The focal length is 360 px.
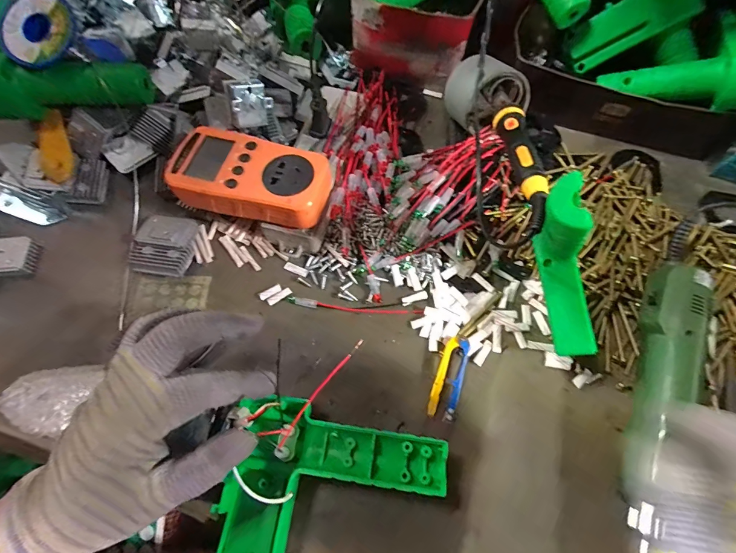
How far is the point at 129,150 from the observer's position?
13.64 inches

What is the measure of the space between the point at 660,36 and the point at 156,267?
53.2cm

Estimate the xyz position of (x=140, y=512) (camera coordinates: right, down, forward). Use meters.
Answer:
(-0.121, 0.126, 0.190)

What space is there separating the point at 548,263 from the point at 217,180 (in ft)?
0.889

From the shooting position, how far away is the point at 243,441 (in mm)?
208

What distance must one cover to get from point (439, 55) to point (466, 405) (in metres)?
0.364

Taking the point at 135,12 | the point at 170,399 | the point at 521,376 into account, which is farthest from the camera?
the point at 135,12

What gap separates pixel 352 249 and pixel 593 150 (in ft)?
0.983

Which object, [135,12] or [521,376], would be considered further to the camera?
[135,12]

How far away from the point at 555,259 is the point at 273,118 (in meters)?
0.282

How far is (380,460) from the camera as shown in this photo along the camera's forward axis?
249 mm

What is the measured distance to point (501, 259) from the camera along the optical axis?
0.337m

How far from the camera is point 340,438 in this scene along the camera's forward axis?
0.252 meters

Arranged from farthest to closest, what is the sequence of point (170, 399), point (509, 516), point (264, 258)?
point (264, 258), point (509, 516), point (170, 399)

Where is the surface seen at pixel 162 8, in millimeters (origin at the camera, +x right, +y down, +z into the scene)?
(-258, -336, 447)

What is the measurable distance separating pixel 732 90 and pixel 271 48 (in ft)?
1.421

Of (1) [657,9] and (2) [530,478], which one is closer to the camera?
(2) [530,478]

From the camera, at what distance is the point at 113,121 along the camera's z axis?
13.55 inches

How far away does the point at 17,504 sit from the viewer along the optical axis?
0.635 ft

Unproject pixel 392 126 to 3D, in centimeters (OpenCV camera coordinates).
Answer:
(2.5, -15.6, 37.0)

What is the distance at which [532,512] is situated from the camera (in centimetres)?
25.8

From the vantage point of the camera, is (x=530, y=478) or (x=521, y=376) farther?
(x=521, y=376)

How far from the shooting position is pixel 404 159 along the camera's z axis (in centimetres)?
33.9
